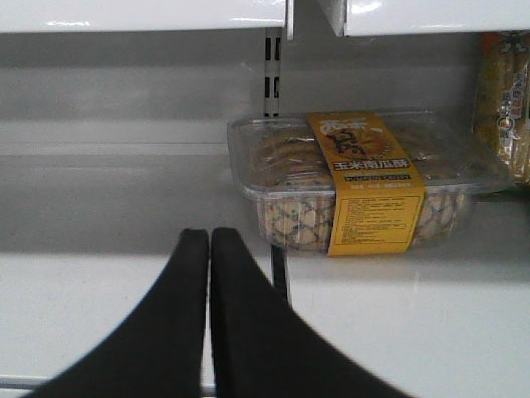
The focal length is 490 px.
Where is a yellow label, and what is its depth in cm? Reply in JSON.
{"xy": [379, 182], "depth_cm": 40.6}
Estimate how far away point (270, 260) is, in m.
0.466
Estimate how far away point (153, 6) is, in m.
0.219
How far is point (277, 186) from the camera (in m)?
0.423
